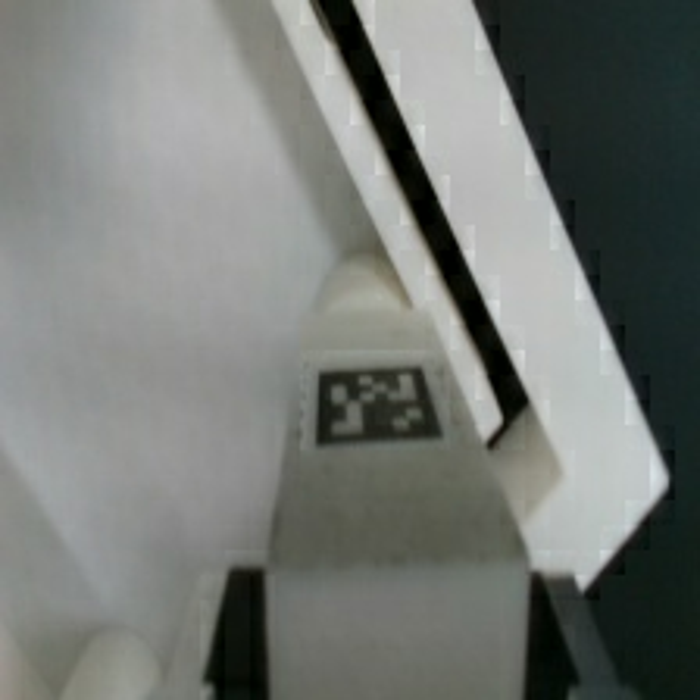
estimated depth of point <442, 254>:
145 millimeters
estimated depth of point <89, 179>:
147 millimeters
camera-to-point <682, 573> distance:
163 millimeters
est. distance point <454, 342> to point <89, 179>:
110 millimeters
